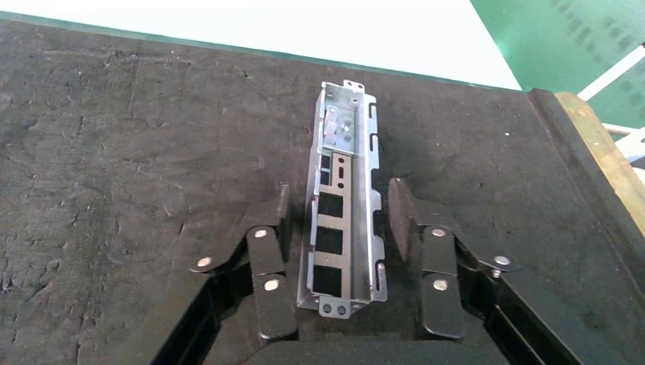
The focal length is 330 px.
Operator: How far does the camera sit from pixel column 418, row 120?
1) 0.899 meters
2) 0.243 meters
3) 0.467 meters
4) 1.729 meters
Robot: 2)
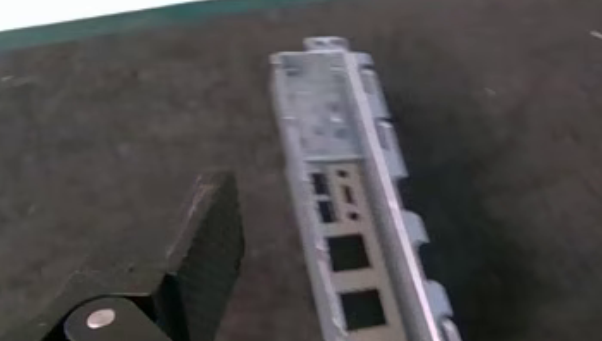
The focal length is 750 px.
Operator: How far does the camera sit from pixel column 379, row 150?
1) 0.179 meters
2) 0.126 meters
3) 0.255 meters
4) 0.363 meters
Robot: 3)
